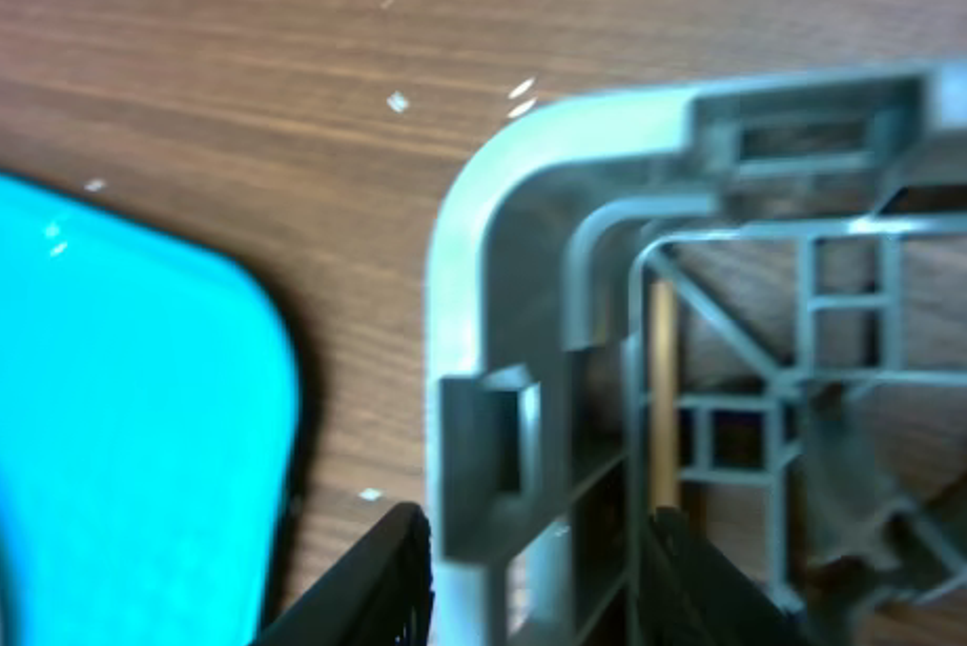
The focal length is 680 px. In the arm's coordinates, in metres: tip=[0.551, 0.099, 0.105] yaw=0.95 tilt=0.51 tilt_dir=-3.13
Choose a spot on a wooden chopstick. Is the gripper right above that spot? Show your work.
Wooden chopstick: at (661, 390)
Going straight down, the gripper lands at: (647, 411)
Gap right in the picture ≈ 0.004 m
Gap up in the picture ≈ 0.007 m
Picture right, in the arm's axes = (cos(yaw), sin(yaw)) = (cos(0.95), sin(0.95)) = (0.582, 0.813)
Picture up, in the arm's axes = (-sin(yaw), cos(yaw)) = (-0.813, 0.582)
Move = gap right × picture right + gap up × picture up = 0.004 × (0.582, 0.813) + 0.007 × (-0.813, 0.582) = (-0.003, 0.007) m
Goal = tip + move = (0.551, 0.099) + (-0.003, 0.007) = (0.548, 0.106) m
Distance to move = √((-0.003)² + 0.007²) = 0.008 m
Lined up (within 0.02 m)? 0.008 < 0.02, so yes
